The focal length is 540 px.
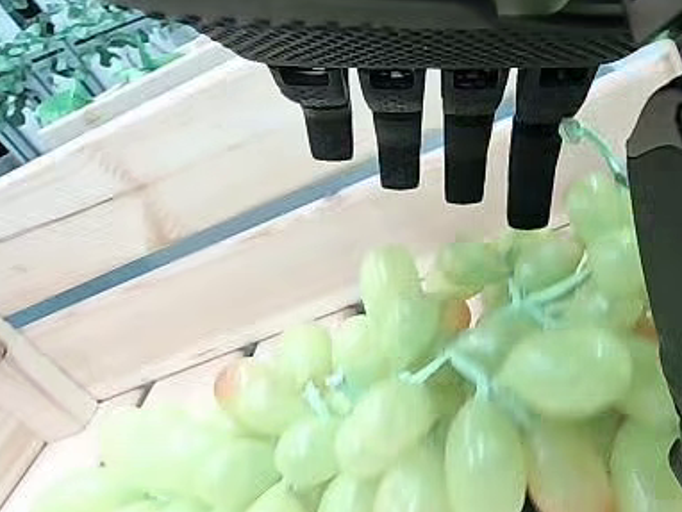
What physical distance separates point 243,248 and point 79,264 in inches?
3.59

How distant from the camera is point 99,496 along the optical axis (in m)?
0.22

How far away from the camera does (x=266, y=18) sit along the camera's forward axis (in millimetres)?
65

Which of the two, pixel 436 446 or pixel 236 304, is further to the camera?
pixel 236 304

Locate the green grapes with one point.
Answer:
(400, 455)

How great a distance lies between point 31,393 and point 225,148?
19.6 cm

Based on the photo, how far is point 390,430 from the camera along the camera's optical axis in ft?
0.50

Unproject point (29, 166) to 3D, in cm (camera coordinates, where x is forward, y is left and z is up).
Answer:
(29.4, 15.2, 4.5)

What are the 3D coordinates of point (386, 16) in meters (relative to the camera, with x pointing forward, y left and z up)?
(0.061, -0.005, 0.028)

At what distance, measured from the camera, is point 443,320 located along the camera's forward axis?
0.17 meters

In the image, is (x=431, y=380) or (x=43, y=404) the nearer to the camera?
(x=431, y=380)

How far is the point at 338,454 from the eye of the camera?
16.0cm

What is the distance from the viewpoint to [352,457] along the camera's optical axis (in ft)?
0.51

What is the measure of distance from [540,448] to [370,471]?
4.8cm

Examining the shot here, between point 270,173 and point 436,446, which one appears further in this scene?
point 270,173

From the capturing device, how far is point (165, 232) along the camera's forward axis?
298 mm

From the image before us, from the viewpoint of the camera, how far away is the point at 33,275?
0.33 metres

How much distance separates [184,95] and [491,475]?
0.20 m
